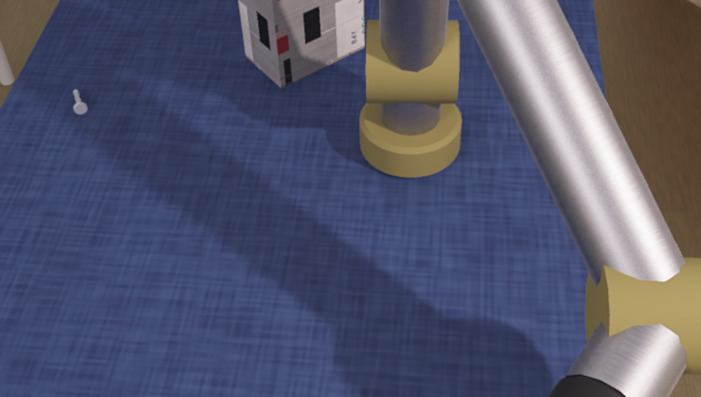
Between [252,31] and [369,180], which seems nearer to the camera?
[369,180]

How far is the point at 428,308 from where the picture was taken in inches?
27.68

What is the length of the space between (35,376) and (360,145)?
327 millimetres

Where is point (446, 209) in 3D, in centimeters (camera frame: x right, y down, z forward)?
(7.9, 0.9, 77.2)

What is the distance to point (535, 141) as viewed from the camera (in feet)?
1.75

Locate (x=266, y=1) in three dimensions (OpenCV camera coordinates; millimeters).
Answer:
(-74, -174, 825)

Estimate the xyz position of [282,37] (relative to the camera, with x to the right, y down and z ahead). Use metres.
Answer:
(-0.062, -0.146, 0.849)

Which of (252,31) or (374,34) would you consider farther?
(252,31)

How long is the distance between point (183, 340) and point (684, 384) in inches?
38.89

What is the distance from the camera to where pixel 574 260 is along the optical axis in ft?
2.40

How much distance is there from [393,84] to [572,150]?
0.24m

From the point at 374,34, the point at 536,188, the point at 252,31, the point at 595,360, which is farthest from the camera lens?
the point at 252,31

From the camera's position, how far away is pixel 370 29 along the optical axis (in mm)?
738

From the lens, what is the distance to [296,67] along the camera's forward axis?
2.895 ft

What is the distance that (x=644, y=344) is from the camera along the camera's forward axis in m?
0.50

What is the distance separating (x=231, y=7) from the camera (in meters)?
0.98

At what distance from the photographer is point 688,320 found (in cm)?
50.5

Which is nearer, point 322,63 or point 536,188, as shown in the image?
point 536,188

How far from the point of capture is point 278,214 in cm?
77.4

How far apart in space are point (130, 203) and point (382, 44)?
0.25m

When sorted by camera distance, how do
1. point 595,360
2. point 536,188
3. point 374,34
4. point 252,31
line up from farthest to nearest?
point 252,31
point 536,188
point 374,34
point 595,360

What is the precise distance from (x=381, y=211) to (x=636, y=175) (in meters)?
0.28

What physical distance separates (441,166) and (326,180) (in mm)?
99
